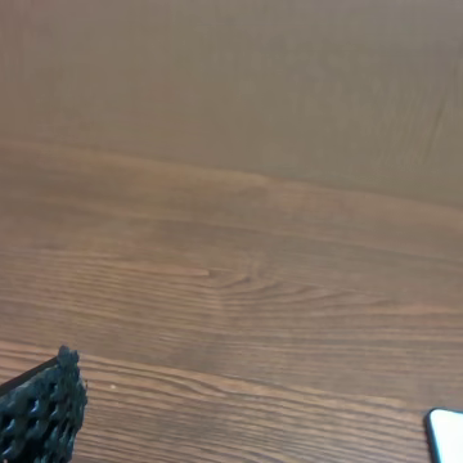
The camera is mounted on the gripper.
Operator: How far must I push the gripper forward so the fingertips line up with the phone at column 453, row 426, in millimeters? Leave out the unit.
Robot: 123
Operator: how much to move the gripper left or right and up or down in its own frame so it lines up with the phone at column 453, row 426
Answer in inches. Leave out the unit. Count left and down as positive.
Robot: (-4.5, 6.6)
